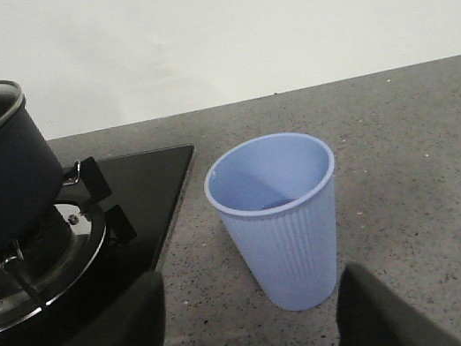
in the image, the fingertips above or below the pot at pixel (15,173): Below.
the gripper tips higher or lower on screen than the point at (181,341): Higher.
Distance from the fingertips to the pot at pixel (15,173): 29 cm.
